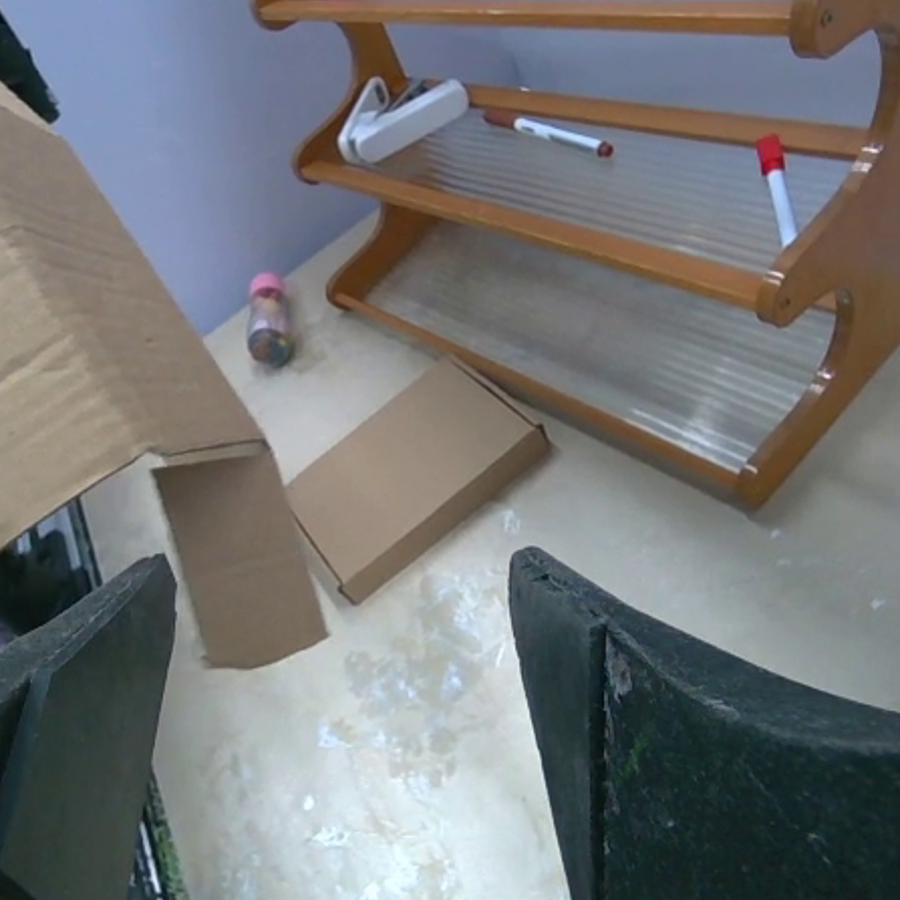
> Next: overall length of the paper box at (452, 441). I need it in cm.
19.8
> From the camera, how far is the paper box at (452, 441) in cm?
64.4
